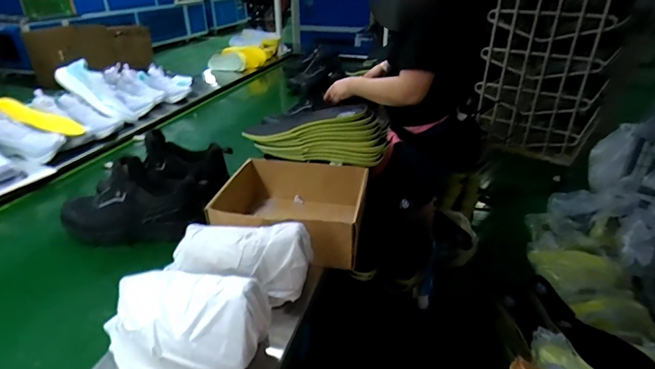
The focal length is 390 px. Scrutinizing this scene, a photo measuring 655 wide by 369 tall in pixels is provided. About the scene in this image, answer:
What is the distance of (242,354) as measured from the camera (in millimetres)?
459

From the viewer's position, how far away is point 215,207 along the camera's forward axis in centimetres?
66.5

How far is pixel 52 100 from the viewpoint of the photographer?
3.624 ft

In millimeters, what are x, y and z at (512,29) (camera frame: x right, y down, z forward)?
(895, -751, 1880)

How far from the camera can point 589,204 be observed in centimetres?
165.0

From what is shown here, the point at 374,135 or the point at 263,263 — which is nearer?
the point at 263,263

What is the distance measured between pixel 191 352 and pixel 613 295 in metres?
1.443

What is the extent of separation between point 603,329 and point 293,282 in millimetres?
1005

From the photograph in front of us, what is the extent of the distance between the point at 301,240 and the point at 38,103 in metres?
0.962

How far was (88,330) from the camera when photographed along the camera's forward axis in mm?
584

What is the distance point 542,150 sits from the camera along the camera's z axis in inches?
79.77

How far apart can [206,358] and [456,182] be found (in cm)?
142.0

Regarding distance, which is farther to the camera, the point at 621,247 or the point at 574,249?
the point at 574,249

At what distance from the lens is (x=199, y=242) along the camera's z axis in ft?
1.914

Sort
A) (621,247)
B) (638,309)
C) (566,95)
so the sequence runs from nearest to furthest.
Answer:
(638,309)
(621,247)
(566,95)

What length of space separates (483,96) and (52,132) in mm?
1996

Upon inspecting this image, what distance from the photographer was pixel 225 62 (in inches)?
73.16

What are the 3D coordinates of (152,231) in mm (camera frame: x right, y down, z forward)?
(-348, 93, 772)

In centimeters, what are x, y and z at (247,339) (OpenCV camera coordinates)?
(-9.5, 18.4, 46.1)

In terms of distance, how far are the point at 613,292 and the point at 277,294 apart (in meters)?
1.324

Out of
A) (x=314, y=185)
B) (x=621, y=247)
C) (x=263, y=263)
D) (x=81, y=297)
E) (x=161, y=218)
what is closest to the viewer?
(x=263, y=263)

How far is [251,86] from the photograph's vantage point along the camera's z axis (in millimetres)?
1953

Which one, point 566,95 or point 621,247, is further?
point 566,95
